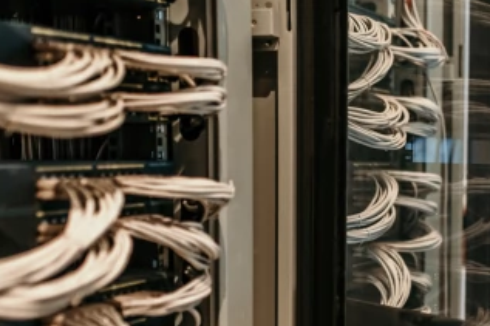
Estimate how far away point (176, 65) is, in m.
0.982
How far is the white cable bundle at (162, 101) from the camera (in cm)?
98.5
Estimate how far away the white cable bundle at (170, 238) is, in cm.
98.6
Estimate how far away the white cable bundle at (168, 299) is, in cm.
98.9
